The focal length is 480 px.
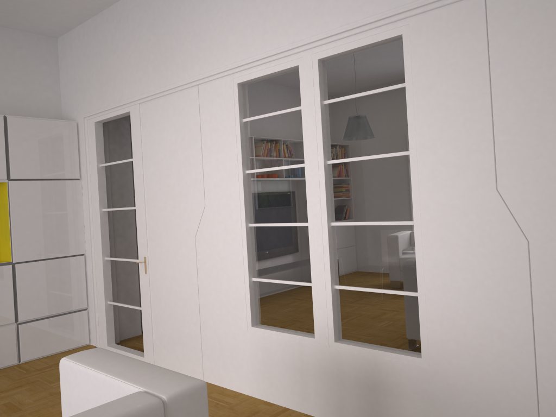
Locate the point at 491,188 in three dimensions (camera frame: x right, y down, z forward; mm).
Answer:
(1081, -49, 2435)

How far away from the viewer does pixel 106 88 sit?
491cm

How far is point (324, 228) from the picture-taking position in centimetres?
314

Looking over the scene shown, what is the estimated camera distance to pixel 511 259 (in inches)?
93.9

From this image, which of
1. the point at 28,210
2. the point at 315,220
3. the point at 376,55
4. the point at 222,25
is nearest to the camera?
the point at 376,55

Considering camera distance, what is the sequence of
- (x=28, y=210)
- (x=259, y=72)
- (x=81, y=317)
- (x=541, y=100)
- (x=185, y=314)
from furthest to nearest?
(x=81, y=317)
(x=28, y=210)
(x=185, y=314)
(x=259, y=72)
(x=541, y=100)

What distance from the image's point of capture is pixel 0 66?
5.13m

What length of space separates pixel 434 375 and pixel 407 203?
3.18 ft

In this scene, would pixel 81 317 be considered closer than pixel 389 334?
No

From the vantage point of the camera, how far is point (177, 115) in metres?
4.13

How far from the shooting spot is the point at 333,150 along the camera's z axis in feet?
10.2

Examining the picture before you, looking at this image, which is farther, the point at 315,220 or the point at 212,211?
the point at 212,211

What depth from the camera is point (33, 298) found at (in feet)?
16.1

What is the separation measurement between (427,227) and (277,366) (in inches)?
61.4

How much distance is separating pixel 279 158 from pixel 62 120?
3.01m

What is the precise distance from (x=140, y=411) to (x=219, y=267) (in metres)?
2.34

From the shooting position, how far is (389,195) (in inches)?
113

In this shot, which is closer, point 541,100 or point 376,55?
point 541,100

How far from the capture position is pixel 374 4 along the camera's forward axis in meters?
2.84

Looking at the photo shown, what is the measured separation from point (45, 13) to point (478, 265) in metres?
4.71

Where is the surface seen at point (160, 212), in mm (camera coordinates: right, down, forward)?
(-1058, 128, 4351)

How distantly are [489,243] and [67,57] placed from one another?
4.92 meters

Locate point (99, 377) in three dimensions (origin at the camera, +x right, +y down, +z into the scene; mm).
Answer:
(-688, 690, 1858)
